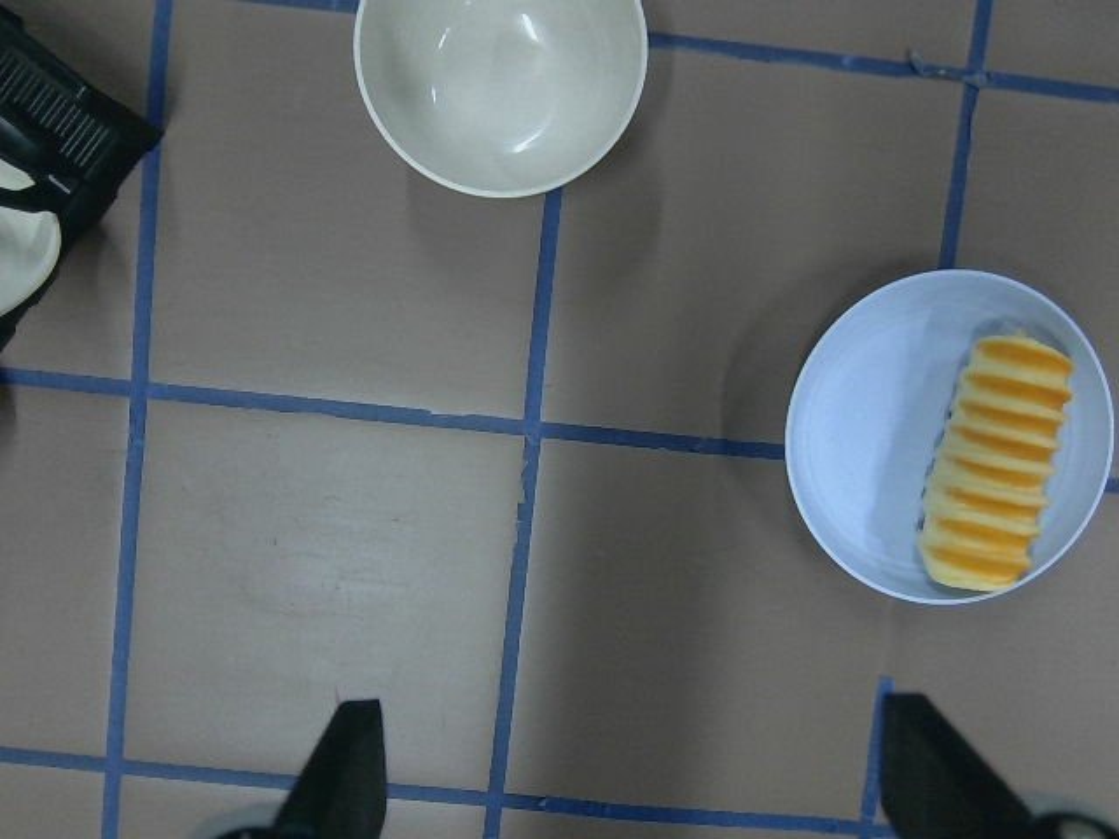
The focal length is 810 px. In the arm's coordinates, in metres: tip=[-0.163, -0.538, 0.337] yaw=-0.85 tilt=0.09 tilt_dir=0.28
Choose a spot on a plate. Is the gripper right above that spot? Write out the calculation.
Plate: pixel (871, 394)
Spot straight below the gripper: (569, 496)
Offset right in the picture ≈ 0.188 m
Offset up in the picture ≈ 0.059 m
Picture right, in the arm's axes = (cos(yaw), sin(yaw)) = (cos(-0.85), sin(-0.85)) = (0.660, -0.751)
Picture up, in the arm's axes = (-sin(yaw), cos(yaw)) = (0.751, 0.660)
Move = offset right · picture right + offset up · picture up = 0.188 · (0.660, -0.751) + 0.059 · (0.751, 0.660) = (0.168, -0.102) m
New position = tip + move = (-0.163, -0.538) + (0.168, -0.102) = (0.005, -0.640) m
Distance to move = √(0.168² + (-0.102)²) = 0.197 m
Lined up (within 0.02 m)? 0.197 ≥ 0.02, so no
